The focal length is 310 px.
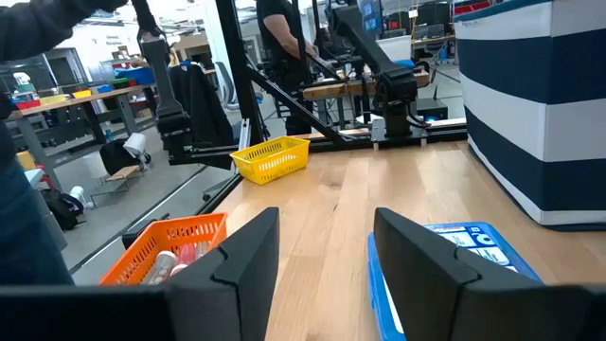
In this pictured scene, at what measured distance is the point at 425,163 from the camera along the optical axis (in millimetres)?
609

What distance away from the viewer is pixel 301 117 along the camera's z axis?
0.766m

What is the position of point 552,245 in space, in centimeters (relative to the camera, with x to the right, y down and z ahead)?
(28.0, 8.4, 33.9)

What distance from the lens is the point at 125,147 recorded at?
3.421m

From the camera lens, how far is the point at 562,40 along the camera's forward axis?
275 mm

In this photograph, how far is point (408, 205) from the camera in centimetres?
47.3

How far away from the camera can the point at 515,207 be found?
1.370ft

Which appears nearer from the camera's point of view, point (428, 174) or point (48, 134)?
point (428, 174)

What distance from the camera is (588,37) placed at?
0.886ft

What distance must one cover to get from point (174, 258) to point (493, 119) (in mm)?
497

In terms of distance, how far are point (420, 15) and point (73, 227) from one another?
494.1cm

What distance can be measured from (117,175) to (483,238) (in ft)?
12.413

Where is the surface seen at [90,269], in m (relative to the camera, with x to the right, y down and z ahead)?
(-1.432, 0.667, 2.057)

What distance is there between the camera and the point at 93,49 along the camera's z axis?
3631 millimetres

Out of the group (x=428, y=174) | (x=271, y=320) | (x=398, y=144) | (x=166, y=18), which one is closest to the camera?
(x=271, y=320)

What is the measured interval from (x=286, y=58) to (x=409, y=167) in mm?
1467

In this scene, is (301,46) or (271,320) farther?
(301,46)

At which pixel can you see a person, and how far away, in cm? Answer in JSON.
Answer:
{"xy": [282, 47], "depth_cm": 185.0}
